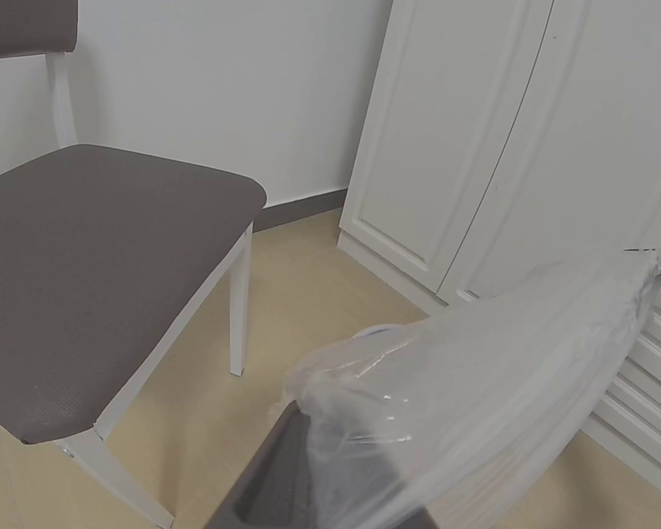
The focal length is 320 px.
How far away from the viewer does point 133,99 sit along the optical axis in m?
0.58

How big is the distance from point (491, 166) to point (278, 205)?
2.348ft

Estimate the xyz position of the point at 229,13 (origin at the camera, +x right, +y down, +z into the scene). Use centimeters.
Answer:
(-24.0, -60.1, 60.6)

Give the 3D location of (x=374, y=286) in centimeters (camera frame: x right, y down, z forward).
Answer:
(13.9, 6.9, 101.1)

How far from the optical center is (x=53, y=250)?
0.24 meters

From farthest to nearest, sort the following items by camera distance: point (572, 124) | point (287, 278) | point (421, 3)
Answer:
1. point (287, 278)
2. point (421, 3)
3. point (572, 124)

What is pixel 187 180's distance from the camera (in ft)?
1.28

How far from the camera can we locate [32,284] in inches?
7.98

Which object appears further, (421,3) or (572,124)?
(421,3)

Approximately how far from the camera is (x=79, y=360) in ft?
0.57

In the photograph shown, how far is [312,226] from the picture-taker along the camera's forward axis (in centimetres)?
121.1

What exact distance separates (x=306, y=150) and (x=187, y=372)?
0.80 m

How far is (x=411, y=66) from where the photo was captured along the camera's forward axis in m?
0.70

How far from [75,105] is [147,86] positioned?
16.8cm

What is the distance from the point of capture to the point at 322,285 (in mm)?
958

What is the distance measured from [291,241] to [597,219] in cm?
89.3

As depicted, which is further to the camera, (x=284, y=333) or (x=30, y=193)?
(x=284, y=333)

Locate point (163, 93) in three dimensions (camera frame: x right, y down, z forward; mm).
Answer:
(-390, -395, 621)

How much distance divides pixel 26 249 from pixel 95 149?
0.867ft

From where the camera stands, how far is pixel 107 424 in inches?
8.18

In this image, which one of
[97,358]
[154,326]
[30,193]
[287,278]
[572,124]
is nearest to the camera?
[97,358]

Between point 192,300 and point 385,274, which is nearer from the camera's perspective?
point 192,300

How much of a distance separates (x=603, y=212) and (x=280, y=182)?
0.93m
